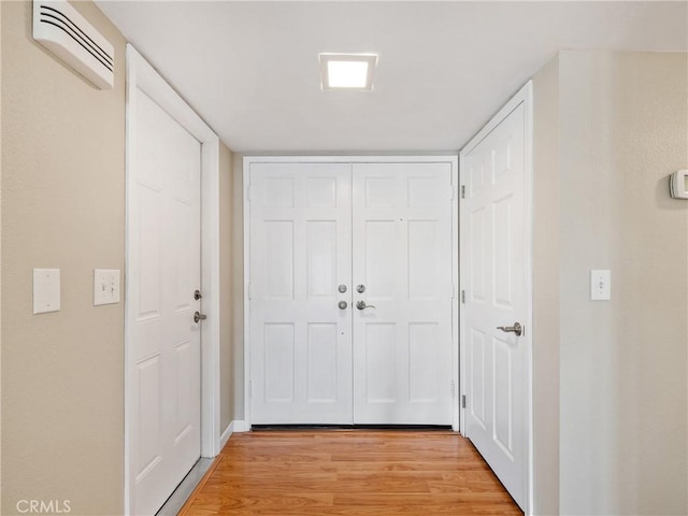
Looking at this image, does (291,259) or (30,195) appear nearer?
(30,195)

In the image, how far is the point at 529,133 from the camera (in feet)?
6.05

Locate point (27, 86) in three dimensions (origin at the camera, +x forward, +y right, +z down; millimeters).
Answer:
(1043, -863, -468)

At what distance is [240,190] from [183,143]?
72 cm

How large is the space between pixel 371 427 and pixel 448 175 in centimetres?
205

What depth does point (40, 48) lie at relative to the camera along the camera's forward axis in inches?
42.6

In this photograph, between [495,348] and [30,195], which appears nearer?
[30,195]

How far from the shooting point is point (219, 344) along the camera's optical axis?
8.52 feet

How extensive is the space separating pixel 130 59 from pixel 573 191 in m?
1.90

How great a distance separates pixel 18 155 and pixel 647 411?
94.9 inches

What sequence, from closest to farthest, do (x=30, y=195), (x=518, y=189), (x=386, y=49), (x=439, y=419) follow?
(x=30, y=195), (x=386, y=49), (x=518, y=189), (x=439, y=419)

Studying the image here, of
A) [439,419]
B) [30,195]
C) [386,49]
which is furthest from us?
[439,419]

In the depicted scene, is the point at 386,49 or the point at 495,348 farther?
the point at 495,348

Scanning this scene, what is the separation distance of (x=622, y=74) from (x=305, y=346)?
249 cm

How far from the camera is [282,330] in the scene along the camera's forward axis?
2982 millimetres

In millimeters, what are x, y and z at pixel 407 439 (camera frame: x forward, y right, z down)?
(2785, 466, 1319)

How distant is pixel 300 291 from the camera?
2.99 m

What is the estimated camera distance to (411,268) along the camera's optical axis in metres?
2.99

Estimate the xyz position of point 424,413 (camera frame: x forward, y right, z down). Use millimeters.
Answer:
(2965, 621, 1204)

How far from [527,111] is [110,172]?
6.08 ft

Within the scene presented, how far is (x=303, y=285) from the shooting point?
2986 mm

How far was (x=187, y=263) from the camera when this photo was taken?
2.34 metres

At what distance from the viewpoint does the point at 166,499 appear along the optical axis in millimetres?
2020
